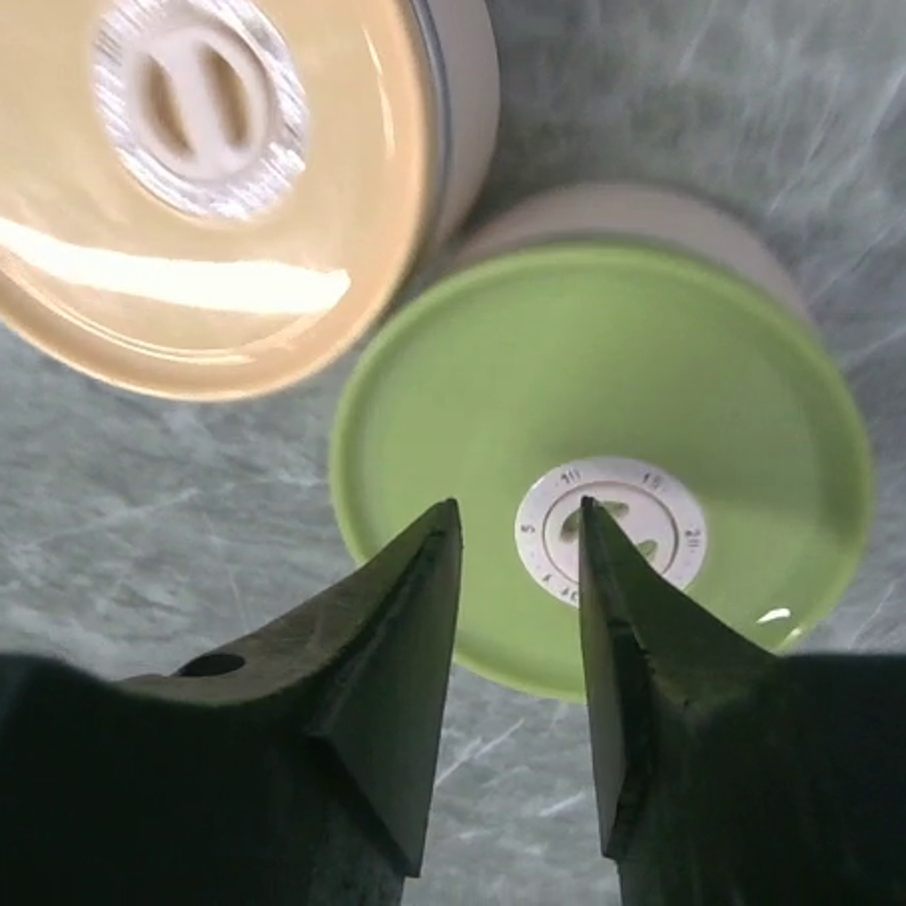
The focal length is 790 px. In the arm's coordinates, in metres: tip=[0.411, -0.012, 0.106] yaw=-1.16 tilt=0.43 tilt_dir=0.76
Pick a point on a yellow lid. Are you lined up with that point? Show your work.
Yellow lid: at (166, 162)
Where the gripper would land: (533, 470)
Gap right in the image ≈ -0.072 m
Gap up in the image ≈ 0.061 m
Image right, in the arm's axes = (cos(yaw), sin(yaw)) = (cos(-1.16), sin(-1.16)) = (0.399, -0.917)
Image up, in the arm's axes = (-sin(yaw), cos(yaw)) = (0.917, 0.399)
Move = gap right · image right + gap up · image up = -0.072 · (0.399, -0.917) + 0.061 · (0.917, 0.399) = (0.027, 0.090) m
Target = tip + move = (0.411, -0.012) + (0.027, 0.090) = (0.438, 0.078) m
Length of the move = √(0.027² + 0.090²) = 0.094 m
Lined up (within 0.02 m)? 0.094 ≥ 0.02, so no
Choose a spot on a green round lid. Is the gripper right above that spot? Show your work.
Green round lid: at (623, 376)
Where the gripper would land: (533, 470)
Gap right in the image ≈ 0.019 m
Gap up in the image ≈ 0.023 m
Image right, in the arm's axes = (cos(yaw), sin(yaw)) = (cos(-1.16), sin(-1.16)) = (0.399, -0.917)
Image up, in the arm's axes = (-sin(yaw), cos(yaw)) = (0.917, 0.399)
Move = gap right · image right + gap up · image up = 0.019 · (0.399, -0.917) + 0.023 · (0.917, 0.399) = (0.029, -0.008) m
Target = tip + move = (0.411, -0.012) + (0.029, -0.008) = (0.440, -0.020) m
Length of the move = √(0.029² + (-0.008)²) = 0.030 m
Lined up (within 0.02 m)? 0.030 ≥ 0.02, so no
